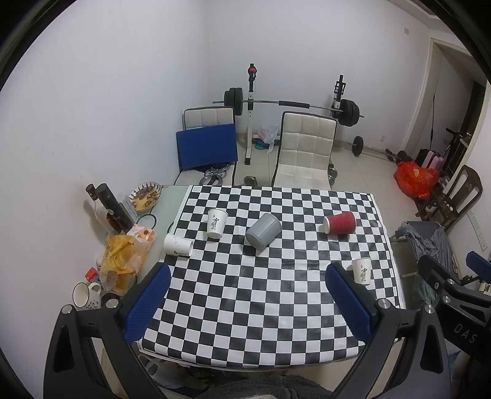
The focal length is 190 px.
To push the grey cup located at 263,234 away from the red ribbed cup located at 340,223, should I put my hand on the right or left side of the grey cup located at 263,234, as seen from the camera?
right
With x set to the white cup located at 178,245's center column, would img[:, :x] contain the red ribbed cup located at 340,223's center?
no
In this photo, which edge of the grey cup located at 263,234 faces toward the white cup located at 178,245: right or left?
left
